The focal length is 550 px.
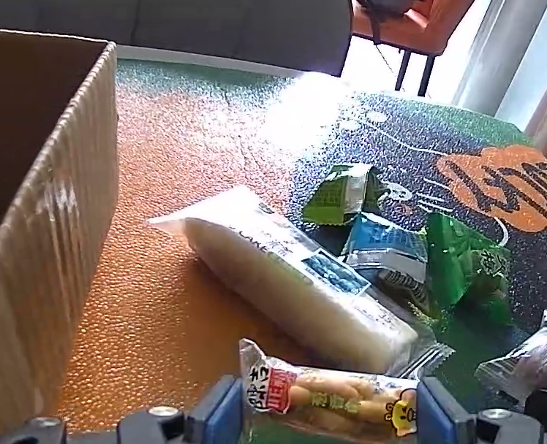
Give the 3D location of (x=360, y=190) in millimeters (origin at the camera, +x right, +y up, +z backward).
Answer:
(47, 18, -299)

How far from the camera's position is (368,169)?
0.31 meters

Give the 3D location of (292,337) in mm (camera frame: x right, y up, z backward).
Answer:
(8, -50, -237)

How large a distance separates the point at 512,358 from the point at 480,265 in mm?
63

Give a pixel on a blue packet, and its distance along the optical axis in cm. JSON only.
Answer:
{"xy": [386, 254], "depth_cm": 26.3}

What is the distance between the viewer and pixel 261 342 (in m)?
0.24

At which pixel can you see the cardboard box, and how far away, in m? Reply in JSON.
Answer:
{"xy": [46, 239], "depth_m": 0.141}

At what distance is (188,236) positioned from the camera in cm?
25.5

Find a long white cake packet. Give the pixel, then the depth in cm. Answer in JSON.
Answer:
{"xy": [295, 276], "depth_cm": 23.1}

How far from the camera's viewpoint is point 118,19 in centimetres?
59.6

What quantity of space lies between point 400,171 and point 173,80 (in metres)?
0.18

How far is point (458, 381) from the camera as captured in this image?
0.794ft

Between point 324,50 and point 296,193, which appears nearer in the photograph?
point 296,193

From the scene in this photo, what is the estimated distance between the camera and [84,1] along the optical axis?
570mm

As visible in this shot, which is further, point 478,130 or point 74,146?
point 478,130

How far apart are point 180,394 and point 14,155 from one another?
0.13 m

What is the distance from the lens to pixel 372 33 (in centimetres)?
171.9

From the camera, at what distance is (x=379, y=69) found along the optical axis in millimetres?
2462

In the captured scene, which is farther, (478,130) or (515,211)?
(478,130)

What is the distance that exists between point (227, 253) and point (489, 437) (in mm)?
163
